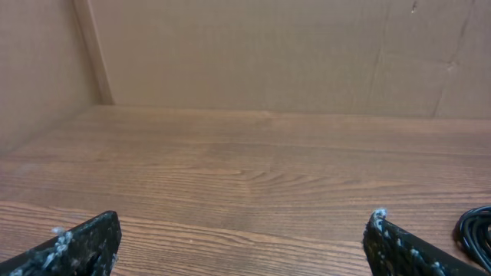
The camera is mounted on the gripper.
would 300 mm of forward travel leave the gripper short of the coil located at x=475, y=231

No.

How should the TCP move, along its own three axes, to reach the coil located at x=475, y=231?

Right by 25.4 cm, down by 14.0 cm and forward by 13.1 cm.

